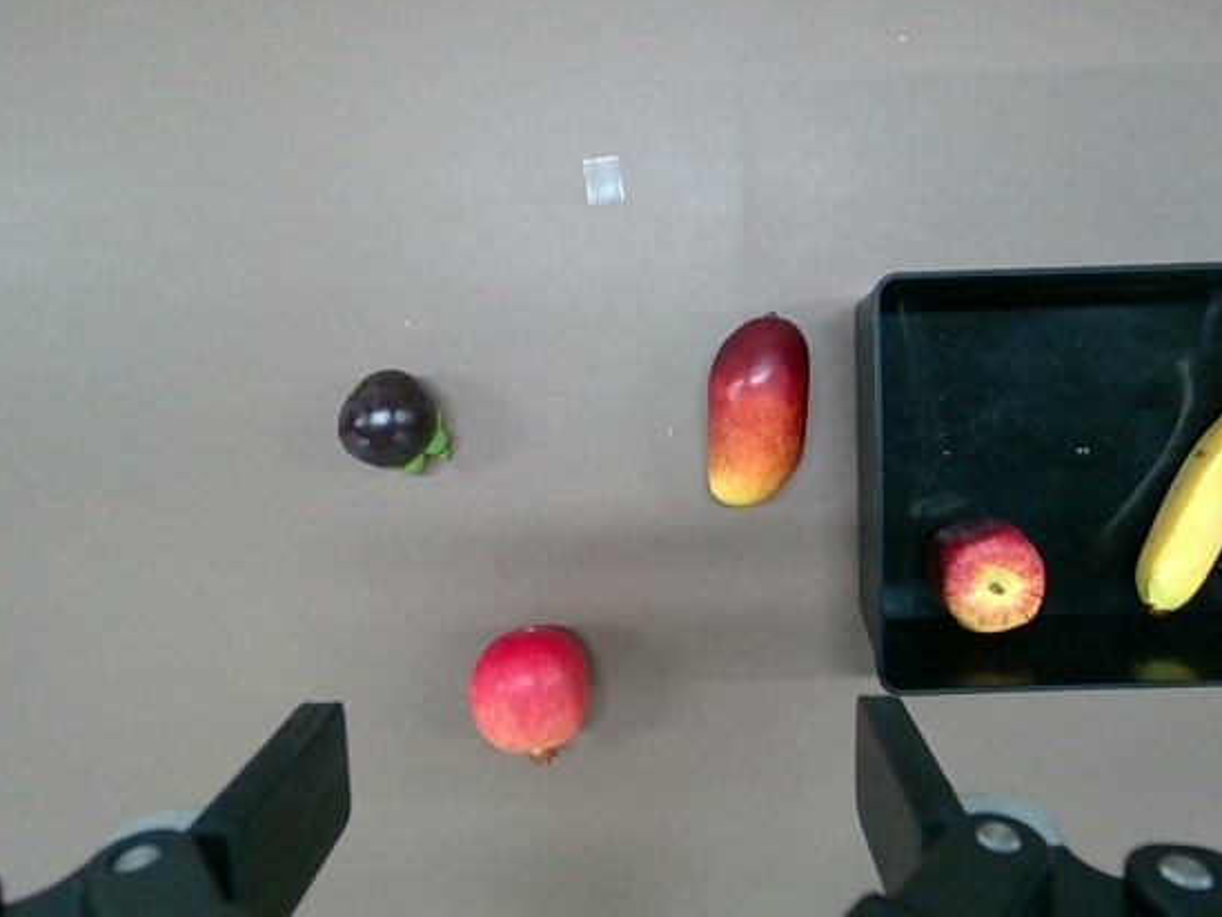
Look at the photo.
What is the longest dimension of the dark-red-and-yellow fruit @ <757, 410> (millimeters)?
117 mm.
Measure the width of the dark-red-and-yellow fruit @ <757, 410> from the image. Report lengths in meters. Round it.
0.06 m.
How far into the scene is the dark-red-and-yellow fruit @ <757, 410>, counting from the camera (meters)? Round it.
0.52 m.
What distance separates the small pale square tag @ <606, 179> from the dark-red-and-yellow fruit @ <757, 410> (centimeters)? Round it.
19 cm.
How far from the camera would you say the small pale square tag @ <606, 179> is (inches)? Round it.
22 in.
